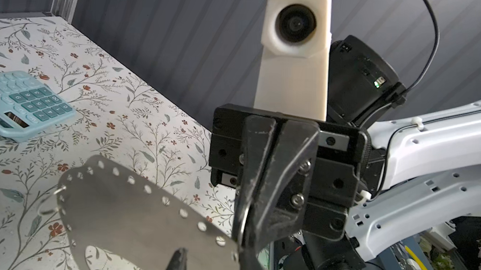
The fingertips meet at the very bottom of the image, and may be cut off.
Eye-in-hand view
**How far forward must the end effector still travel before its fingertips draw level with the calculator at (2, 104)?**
Approx. 26.4 cm

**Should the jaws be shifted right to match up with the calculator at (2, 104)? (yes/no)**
No

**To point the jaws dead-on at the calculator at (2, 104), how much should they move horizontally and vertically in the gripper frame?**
29.4 cm to the left and 4.6 cm down

